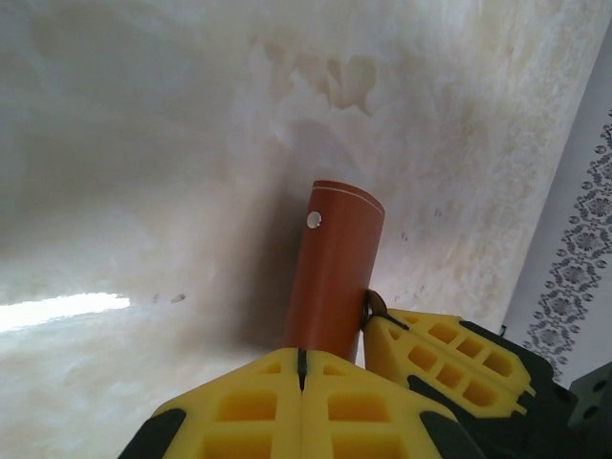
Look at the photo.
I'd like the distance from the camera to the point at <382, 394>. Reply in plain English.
Estimated at 69 millimeters.
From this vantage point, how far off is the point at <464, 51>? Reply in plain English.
Approximately 256 millimeters.
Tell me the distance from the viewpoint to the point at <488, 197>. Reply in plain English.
Close to 391 millimeters.
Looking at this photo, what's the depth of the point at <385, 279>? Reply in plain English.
273 millimeters from the camera.
